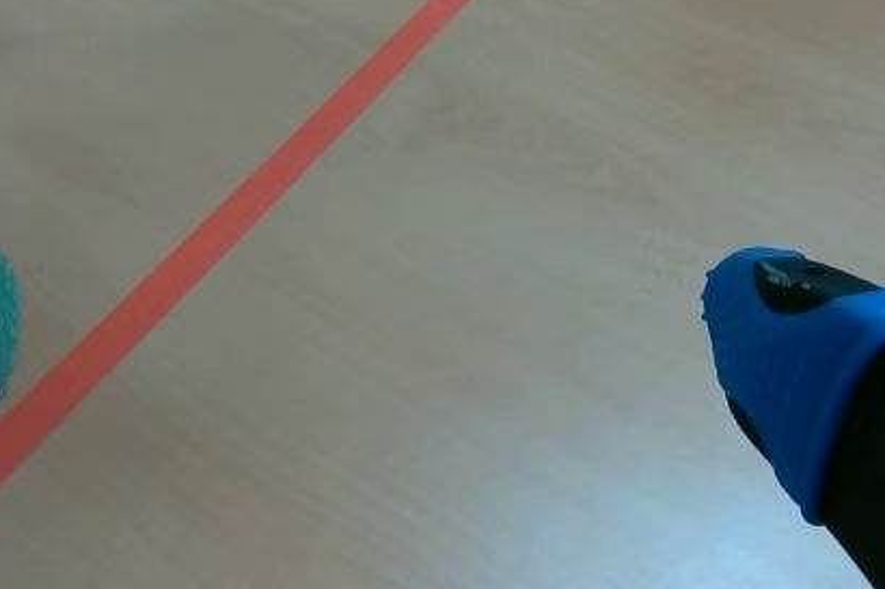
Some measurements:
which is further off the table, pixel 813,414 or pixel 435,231 Pixel 813,414.
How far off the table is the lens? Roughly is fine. 31cm.
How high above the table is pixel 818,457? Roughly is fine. 22cm.
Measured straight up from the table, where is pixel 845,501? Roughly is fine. 22cm.
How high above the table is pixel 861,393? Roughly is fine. 23cm.
